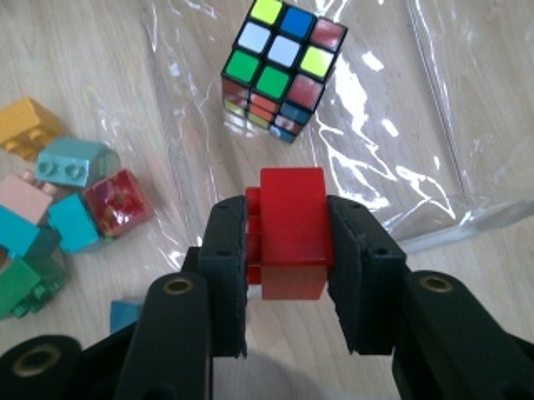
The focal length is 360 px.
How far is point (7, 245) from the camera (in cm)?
20.5
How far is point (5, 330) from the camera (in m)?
0.229
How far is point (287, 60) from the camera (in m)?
0.200
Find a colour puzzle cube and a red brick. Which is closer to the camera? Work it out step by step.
Colour puzzle cube: pixel (284, 65), depth ~ 20.0 cm
Red brick: pixel (289, 234), depth ~ 9.9 cm
Comparison: 9.9 < 20.0
Answer: red brick
